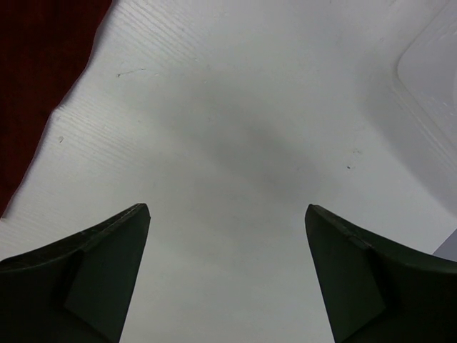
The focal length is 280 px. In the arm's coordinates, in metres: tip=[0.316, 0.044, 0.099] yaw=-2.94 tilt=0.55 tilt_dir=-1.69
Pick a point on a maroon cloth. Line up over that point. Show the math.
Maroon cloth: pixel (46, 35)
Going straight down, the gripper lands at: (205, 156)
Offset right in the image ≈ -0.106 m
Offset up in the image ≈ 0.094 m
Image right, in the arm's axes = (cos(yaw), sin(yaw)) = (cos(-2.94), sin(-2.94)) = (-0.980, -0.200)
Image up, in the arm's axes = (-sin(yaw), cos(yaw)) = (0.200, -0.980)
Move = offset right × image right + offset up × image up = -0.106 × (-0.980, -0.200) + 0.094 × (0.200, -0.980) = (0.123, -0.071) m
New position = tip + move = (0.316, 0.044) + (0.123, -0.071) = (0.439, -0.027) m
Length of the move = √(0.123² + (-0.071)²) = 0.142 m
Lined up before moving (within 0.02 m)? 0.142 ≥ 0.02, so no
